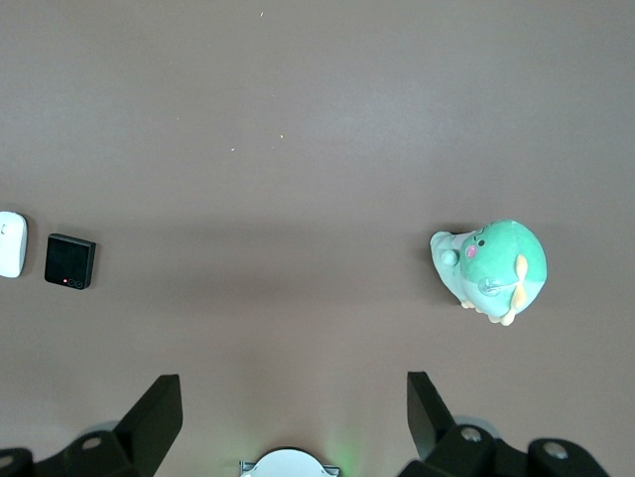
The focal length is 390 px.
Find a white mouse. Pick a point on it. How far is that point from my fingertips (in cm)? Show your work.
Where the fingertips would meet: at (294, 380), depth ≈ 16.4 cm
White mouse: at (12, 223), depth ≈ 62.8 cm
Forward = object depth - fingertip depth = 62.8 - 16.4 = 46.4 cm
Right of the fingertips ≈ -49.7 cm
Down from the fingertips ≈ -8.8 cm
Total distance = sqrt(forward^2 + right^2 + down^2) = sqrt(46.4^2 + (-49.7)^2 + (-8.8)^2) = 68.6 cm
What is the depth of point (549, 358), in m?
0.67
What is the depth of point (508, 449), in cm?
10.6
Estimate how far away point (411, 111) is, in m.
0.59
